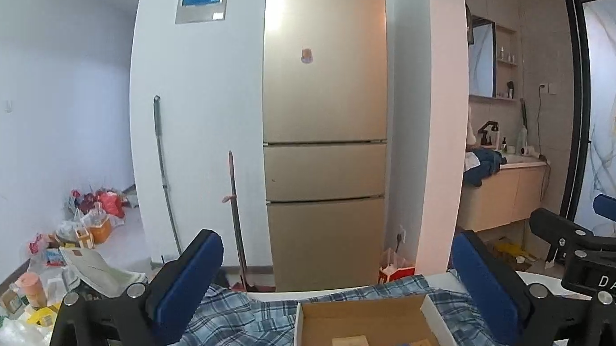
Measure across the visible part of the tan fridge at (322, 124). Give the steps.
Actual size ≈ 50.8 cm
Opposite edges: (263, 124), (386, 124)
Size in pixels = 386 - 263 = 123 px
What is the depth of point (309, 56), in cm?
105.1
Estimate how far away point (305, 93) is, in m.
1.073
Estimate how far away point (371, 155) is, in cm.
117.0
